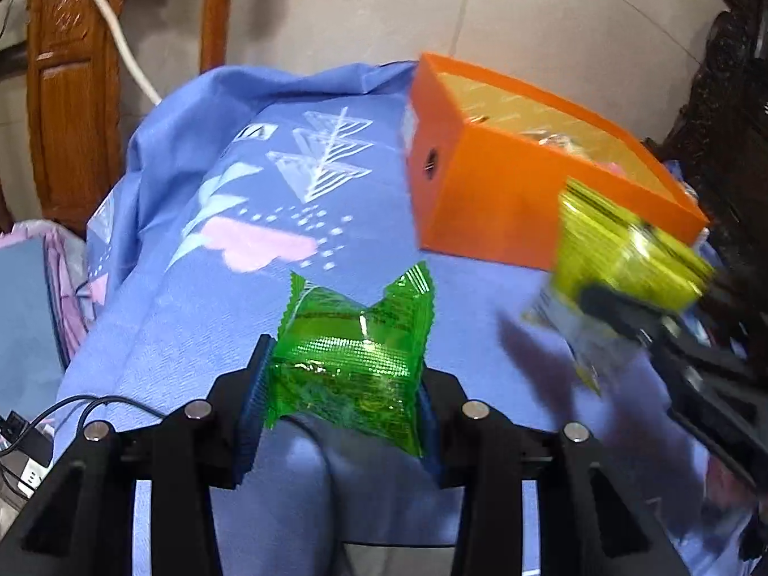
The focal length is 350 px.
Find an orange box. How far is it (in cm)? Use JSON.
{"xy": [487, 188], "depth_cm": 22.6}
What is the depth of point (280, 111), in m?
0.427
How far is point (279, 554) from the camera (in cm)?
12.1
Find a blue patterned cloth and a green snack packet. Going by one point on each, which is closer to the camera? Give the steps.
Blue patterned cloth: pixel (257, 175), depth ≈ 32.1 cm
Green snack packet: pixel (345, 361), depth ≈ 9.0 cm
Comparison: 9.0 < 32.1
Closer: green snack packet
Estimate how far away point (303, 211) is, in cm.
29.5
